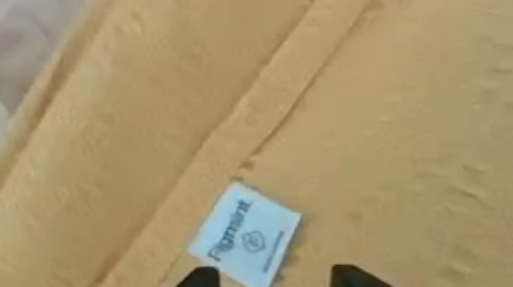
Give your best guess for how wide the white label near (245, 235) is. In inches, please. 1.1
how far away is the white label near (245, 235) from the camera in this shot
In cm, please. 19.8
